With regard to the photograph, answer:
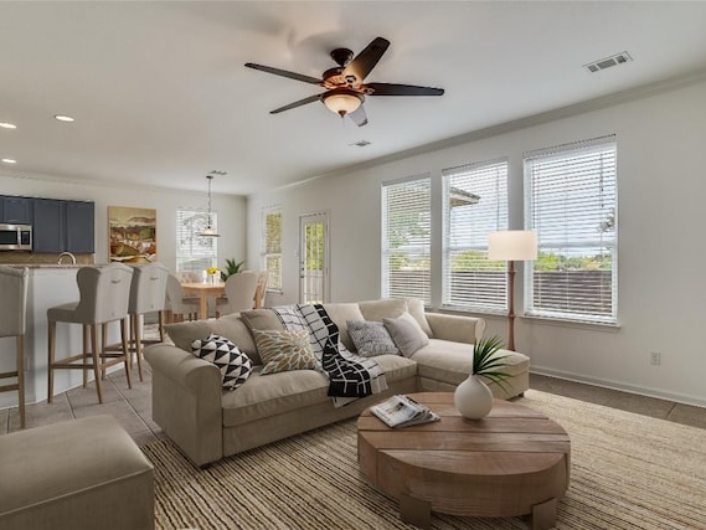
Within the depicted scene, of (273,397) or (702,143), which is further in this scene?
(702,143)

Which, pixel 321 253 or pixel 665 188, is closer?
pixel 665 188

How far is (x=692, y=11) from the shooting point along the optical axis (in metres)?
2.54

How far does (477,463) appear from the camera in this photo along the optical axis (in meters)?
1.78

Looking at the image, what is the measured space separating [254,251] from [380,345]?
5.98 m

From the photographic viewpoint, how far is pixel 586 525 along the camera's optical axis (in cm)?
185

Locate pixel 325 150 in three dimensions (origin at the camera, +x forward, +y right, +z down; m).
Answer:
(5.56, -0.38, -1.57)

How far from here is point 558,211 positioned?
4.20 meters

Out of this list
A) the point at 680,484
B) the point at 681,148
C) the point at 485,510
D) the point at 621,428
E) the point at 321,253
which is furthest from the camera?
the point at 321,253

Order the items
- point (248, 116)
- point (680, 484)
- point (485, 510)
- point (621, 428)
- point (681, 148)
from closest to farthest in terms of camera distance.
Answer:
point (485, 510)
point (680, 484)
point (621, 428)
point (681, 148)
point (248, 116)

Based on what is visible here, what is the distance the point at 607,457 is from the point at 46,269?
460cm

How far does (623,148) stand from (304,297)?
5.34 metres

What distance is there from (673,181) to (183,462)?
14.2 ft

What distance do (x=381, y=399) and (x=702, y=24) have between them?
3.34m

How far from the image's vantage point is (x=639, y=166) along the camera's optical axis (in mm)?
3692

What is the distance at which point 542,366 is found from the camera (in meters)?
4.34

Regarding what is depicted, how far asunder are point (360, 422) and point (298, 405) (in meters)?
0.56

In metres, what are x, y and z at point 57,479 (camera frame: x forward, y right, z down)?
(1.37, -1.01, 0.74)

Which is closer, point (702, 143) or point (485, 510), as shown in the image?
point (485, 510)

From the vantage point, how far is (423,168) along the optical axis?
17.8 ft

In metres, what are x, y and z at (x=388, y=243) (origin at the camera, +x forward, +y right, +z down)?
(5.92, 0.52, -0.31)

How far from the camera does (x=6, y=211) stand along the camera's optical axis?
244 inches

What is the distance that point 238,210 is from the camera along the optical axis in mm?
9052
